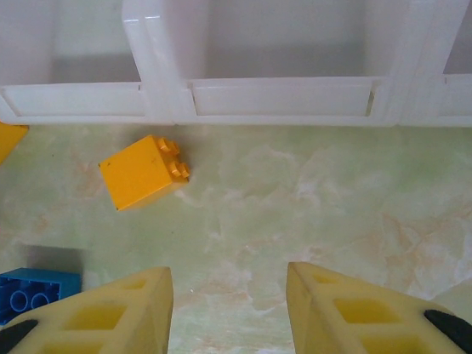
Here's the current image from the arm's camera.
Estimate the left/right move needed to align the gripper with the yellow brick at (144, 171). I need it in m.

0.047 meters left

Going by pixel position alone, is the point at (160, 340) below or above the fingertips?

below

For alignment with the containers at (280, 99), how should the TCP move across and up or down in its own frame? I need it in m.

0.028 meters right, then 0.024 meters up

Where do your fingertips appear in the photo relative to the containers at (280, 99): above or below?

below

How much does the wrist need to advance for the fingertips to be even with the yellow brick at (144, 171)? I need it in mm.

100 millimeters

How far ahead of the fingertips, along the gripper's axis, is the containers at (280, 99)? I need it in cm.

9.7 centimeters

